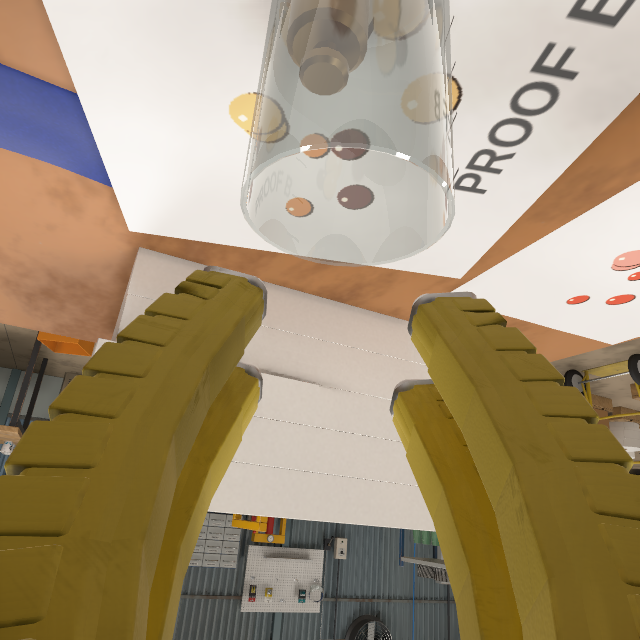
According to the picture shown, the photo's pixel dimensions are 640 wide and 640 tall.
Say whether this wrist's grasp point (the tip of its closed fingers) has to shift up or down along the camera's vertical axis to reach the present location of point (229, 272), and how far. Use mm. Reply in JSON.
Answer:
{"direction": "up", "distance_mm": 23}

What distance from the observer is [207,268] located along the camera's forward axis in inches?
5.40

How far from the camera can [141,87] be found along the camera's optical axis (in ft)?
0.831

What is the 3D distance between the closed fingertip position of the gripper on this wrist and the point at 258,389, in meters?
0.025

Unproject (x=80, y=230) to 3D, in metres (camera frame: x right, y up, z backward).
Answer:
(-0.211, 0.079, -0.442)

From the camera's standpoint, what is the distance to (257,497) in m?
0.436

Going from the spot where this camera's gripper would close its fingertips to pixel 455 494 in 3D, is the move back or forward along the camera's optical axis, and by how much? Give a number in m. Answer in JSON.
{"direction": "back", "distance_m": 0.029}

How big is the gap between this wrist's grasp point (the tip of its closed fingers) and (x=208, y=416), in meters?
0.039

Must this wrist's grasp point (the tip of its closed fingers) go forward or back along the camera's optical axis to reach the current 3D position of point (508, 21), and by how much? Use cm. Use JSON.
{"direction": "forward", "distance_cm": 5.9}

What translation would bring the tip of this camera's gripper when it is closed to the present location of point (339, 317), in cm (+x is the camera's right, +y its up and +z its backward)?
(1.7, 1.3, -38.7)

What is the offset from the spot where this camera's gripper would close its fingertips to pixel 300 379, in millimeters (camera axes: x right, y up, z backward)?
(-23, -48, -345)

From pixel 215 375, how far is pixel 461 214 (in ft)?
0.877

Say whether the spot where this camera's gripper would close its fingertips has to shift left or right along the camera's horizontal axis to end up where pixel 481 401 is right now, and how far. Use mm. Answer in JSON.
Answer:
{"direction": "right", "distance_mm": 29}

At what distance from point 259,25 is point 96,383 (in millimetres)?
188

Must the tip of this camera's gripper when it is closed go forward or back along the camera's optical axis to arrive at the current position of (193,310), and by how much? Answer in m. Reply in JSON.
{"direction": "back", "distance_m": 0.031}

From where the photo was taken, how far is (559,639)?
6.1 cm

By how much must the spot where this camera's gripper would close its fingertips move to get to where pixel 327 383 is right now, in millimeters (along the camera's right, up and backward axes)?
(4, -53, -357)

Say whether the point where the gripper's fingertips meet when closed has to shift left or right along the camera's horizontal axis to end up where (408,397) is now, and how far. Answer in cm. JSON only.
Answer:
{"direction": "right", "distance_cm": 2.2}

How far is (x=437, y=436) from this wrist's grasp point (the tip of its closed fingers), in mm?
37

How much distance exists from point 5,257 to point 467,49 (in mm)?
481
